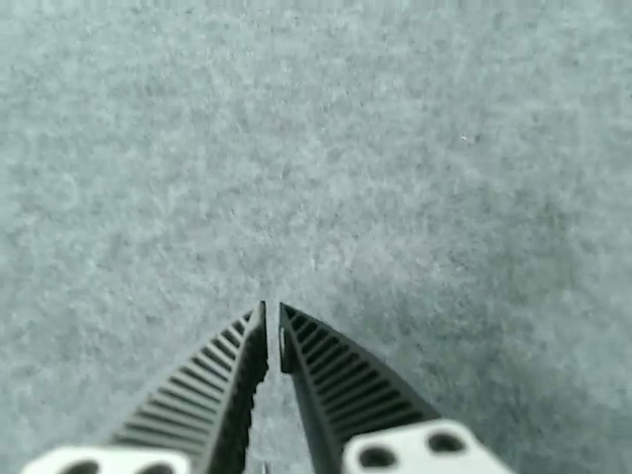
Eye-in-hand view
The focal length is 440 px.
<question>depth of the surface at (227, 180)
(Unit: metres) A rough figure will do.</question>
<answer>About 0.23 m.</answer>
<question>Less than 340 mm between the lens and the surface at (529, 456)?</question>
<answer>Yes.</answer>
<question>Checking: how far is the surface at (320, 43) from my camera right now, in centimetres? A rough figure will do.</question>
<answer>About 26 cm.</answer>
